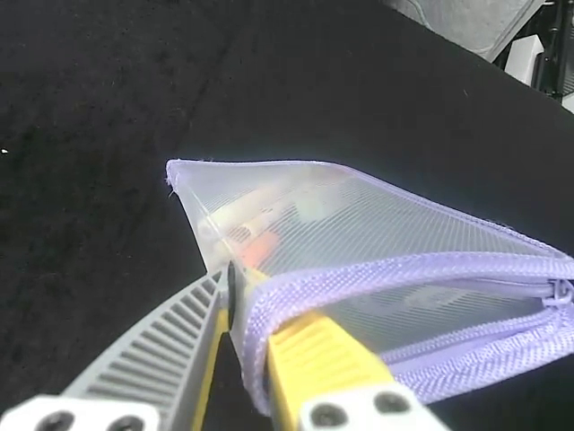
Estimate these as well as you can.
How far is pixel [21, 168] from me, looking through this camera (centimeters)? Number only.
25.1

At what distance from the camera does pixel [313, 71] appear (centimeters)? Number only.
30.2

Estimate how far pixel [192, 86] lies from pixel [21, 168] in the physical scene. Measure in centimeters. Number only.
11.9

